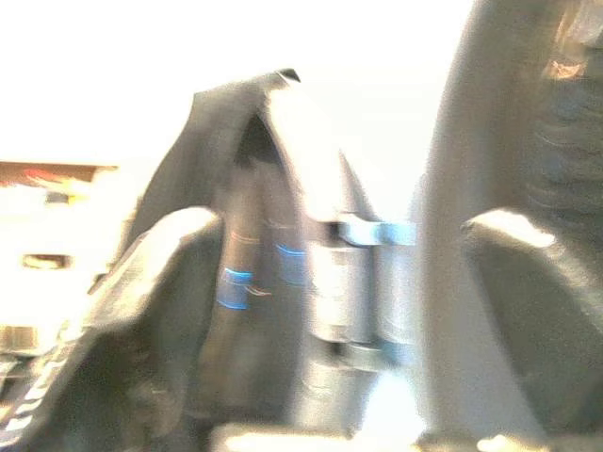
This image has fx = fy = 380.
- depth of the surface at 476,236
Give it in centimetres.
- 9.6 centimetres
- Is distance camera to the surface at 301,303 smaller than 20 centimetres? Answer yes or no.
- no
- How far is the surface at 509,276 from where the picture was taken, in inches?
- 3.3 inches
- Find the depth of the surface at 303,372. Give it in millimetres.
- 295 millimetres
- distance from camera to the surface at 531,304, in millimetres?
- 77 millimetres
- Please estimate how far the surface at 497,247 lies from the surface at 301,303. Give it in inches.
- 8.6 inches
